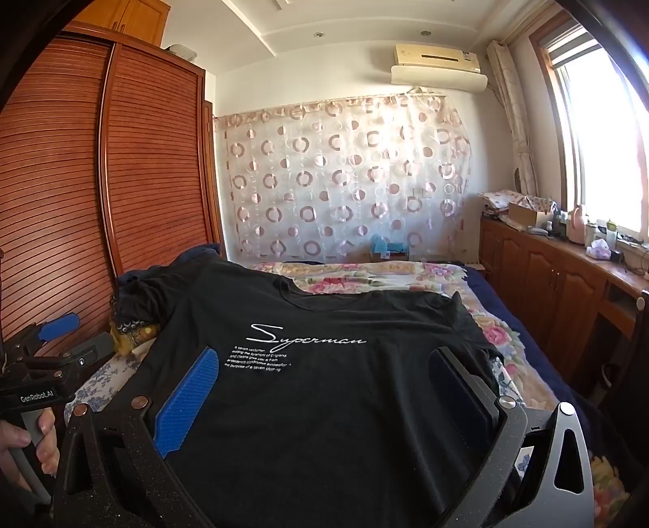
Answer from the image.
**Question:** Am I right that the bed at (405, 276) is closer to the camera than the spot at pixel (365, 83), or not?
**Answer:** Yes

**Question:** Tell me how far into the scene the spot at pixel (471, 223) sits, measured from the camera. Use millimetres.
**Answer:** ~1882 mm

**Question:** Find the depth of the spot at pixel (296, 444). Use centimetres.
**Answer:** ~21.7 cm

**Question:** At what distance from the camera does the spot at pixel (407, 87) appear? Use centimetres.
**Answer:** ~161.9 cm

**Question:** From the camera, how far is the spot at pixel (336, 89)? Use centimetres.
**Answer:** ~174.1 cm

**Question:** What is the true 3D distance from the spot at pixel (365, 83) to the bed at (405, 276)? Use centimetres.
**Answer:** ~168.6 cm

